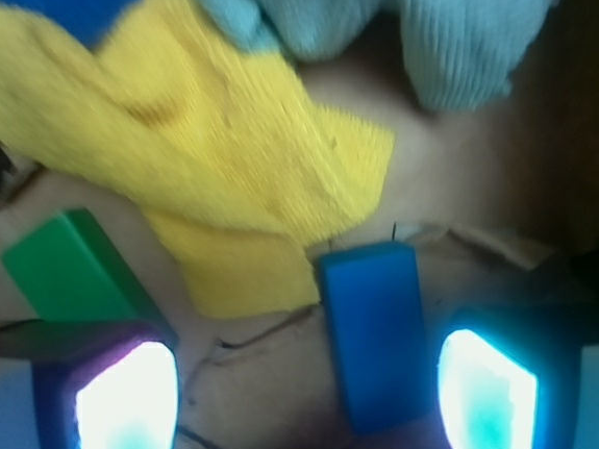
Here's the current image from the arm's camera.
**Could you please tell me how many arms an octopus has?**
An octopus has eight arms.

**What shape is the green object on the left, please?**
It is a rectangular block.

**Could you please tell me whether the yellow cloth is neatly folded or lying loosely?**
The yellow cloth is lying loosely and looks crumpled.

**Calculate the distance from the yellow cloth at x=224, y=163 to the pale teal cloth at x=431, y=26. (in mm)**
74 millimeters.

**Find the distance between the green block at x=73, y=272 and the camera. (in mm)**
108 millimeters.

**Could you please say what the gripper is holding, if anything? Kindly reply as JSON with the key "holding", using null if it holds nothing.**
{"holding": null}

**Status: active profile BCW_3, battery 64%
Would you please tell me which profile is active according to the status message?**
BCW_3

